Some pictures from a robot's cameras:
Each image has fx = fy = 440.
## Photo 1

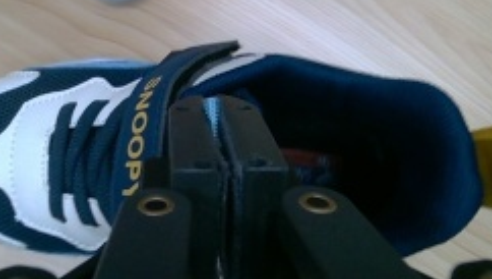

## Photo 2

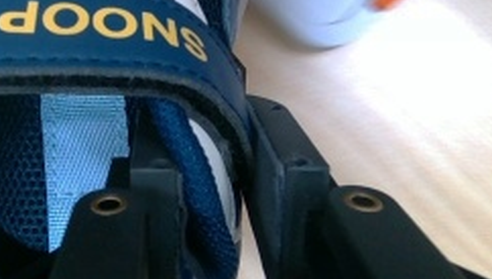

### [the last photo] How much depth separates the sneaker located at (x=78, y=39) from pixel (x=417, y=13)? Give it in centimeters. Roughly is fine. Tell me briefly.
My estimate is 15 cm.

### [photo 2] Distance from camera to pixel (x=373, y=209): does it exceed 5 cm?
Yes.

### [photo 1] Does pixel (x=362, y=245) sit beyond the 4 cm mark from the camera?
Yes.

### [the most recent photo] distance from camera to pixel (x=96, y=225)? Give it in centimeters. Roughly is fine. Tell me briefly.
The camera is 6 cm from pixel (x=96, y=225).

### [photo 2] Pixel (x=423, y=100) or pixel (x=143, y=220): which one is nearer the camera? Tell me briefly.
Pixel (x=143, y=220) sits closer.

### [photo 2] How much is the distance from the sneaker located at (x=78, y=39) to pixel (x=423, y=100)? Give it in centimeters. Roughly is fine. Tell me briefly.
About 19 cm apart.

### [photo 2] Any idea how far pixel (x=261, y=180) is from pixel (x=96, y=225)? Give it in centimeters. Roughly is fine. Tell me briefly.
Somewhere around 3 cm.

